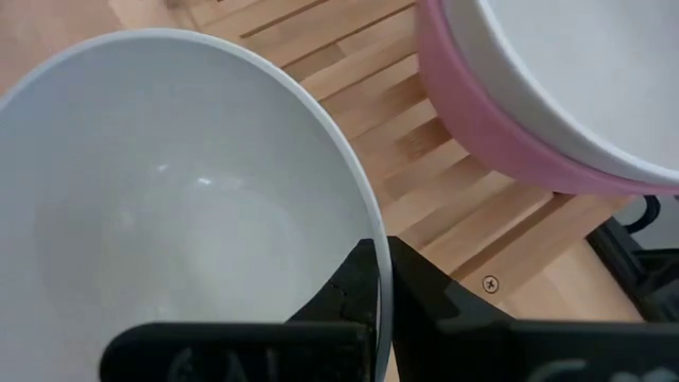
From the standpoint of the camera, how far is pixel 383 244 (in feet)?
0.285

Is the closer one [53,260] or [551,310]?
[53,260]

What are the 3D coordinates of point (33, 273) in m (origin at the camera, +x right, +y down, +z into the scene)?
(-0.115, 0.030, 0.127)

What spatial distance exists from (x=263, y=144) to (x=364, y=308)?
0.267ft

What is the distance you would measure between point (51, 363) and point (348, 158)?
134mm

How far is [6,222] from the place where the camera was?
0.400ft

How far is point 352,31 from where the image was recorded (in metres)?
0.191

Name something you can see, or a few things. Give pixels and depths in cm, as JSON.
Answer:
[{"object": "pink bowl", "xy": [509, 127], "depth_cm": 10.8}]

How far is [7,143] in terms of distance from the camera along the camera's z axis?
0.114m

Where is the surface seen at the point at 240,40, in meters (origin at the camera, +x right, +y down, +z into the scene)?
(-0.055, -0.082, 0.184)

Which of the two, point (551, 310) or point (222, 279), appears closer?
point (222, 279)

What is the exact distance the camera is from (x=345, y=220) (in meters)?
0.116

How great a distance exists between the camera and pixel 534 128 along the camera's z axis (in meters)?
0.101

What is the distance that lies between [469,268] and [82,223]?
17.2 cm

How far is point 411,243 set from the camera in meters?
0.170

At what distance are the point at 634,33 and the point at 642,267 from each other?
31.5 cm

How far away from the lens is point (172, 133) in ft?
0.425

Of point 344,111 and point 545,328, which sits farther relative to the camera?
point 344,111
